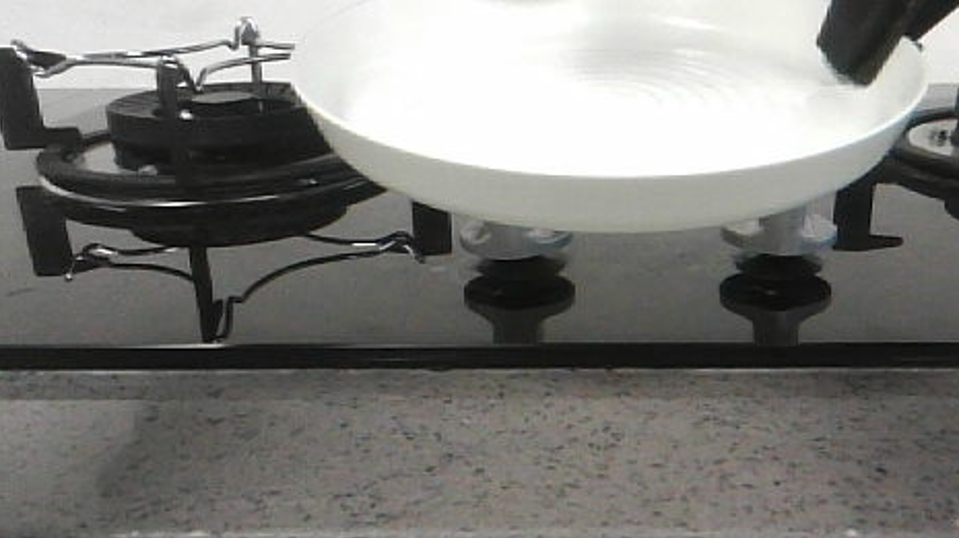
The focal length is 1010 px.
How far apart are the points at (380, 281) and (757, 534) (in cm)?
66.8
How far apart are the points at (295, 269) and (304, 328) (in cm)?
5.3
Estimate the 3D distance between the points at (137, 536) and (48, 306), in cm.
74.1
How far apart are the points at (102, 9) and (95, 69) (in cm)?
4.6
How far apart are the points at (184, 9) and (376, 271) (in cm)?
24.4
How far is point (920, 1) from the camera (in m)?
0.30
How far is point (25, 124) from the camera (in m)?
0.51
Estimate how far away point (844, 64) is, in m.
0.32
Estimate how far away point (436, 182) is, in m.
0.24
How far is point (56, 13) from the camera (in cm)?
77.7
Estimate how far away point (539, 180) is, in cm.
22.7
